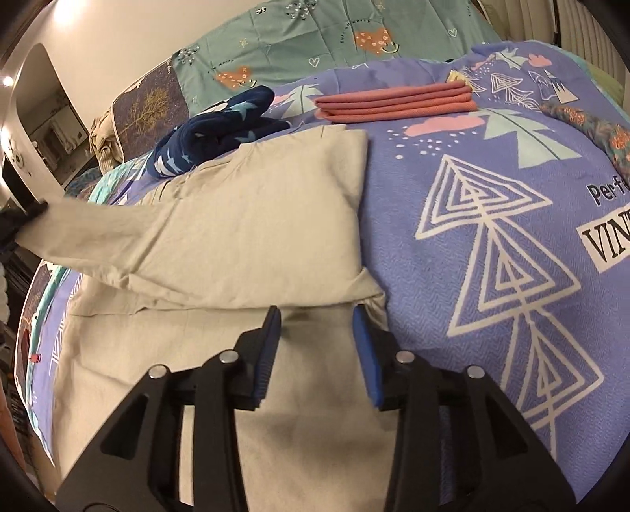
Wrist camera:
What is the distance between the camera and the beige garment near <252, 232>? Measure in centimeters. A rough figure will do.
17 centimeters
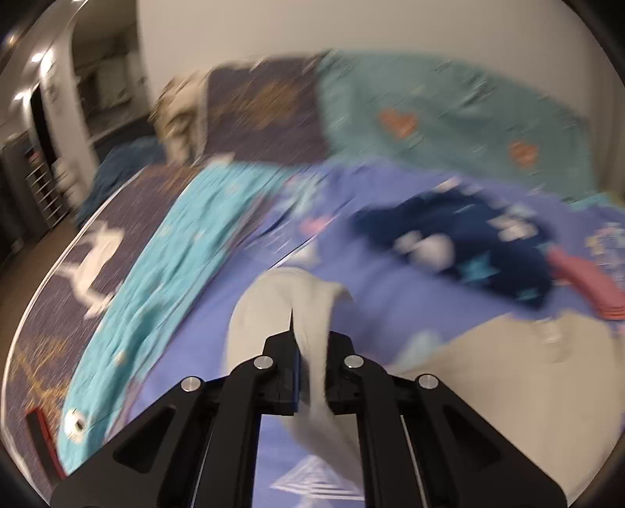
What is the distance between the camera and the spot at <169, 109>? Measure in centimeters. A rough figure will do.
81 centimeters
